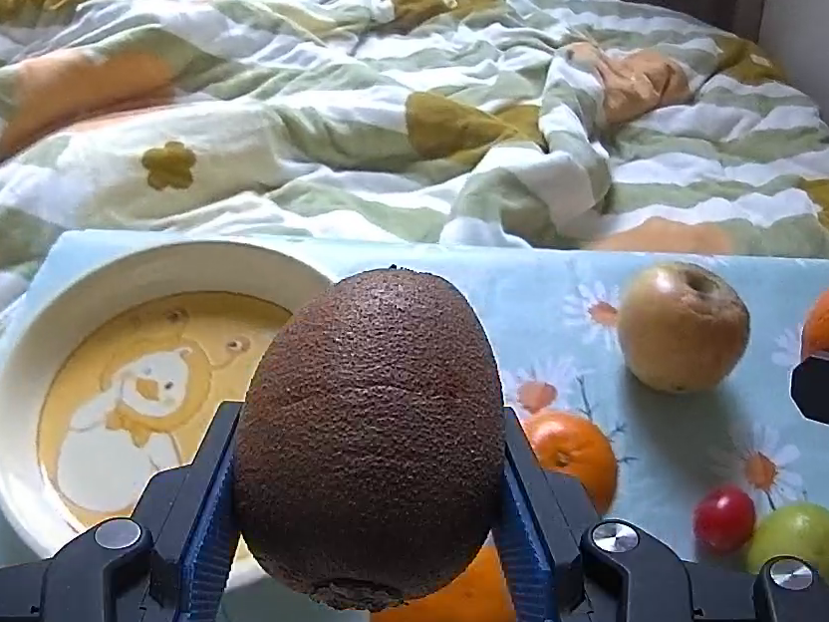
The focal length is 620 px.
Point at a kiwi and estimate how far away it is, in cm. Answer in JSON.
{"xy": [370, 438], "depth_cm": 9.0}
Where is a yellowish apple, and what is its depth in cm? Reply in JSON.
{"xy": [680, 321], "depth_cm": 26.7}
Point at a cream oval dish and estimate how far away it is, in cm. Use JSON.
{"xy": [110, 389], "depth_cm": 29.9}
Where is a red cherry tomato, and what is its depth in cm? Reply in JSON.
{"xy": [723, 518], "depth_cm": 22.7}
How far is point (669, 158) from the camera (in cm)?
79.8
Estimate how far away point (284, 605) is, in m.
0.230
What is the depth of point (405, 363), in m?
0.099
